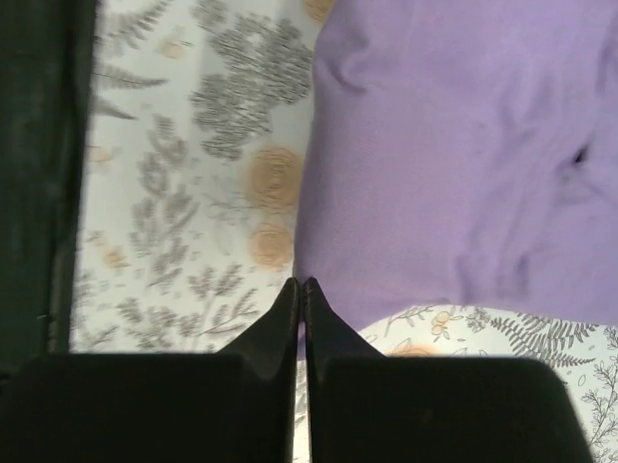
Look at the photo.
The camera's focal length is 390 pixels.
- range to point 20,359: 250 millimetres
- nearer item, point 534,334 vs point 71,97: point 71,97
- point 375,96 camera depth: 224 millimetres
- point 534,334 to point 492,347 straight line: 34 millimetres
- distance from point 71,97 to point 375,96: 170 millimetres
